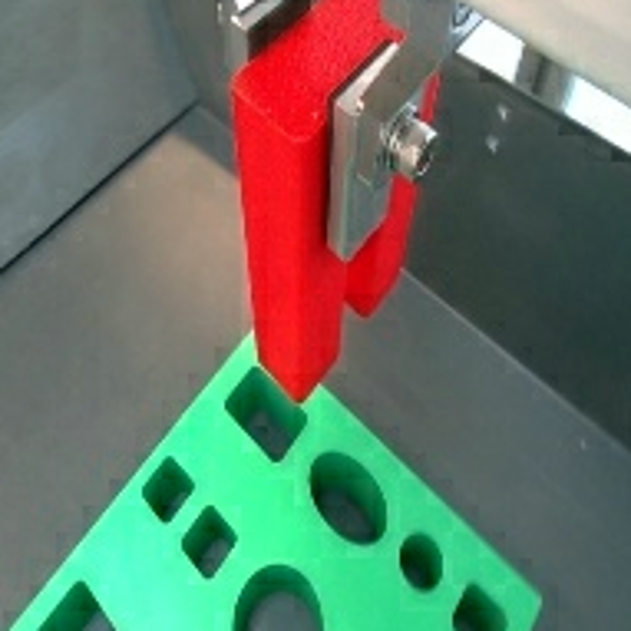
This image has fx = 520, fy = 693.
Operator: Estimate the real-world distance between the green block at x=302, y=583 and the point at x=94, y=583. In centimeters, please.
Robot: approx. 12.9 centimetres
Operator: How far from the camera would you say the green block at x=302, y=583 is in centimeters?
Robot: approx. 32.8 centimetres
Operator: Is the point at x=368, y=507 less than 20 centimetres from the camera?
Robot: no
